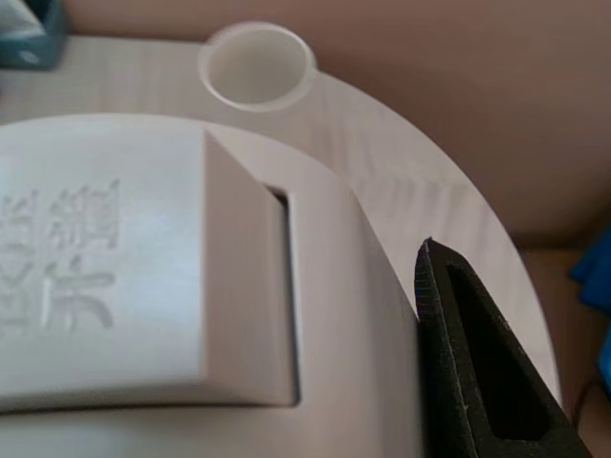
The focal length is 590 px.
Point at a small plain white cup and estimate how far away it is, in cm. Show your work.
Location: (255, 63)
Endpoints: (199, 67), (316, 67)
Apparent size = 316 - 199 = 117 px
Real size ≈ 7.8 cm
Distance from the camera = focal length · real size / apparent size = 590 · 7.8 / 117 = 39.3 cm
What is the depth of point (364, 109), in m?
0.496
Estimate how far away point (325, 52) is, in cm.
54.7
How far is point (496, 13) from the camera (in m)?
0.496
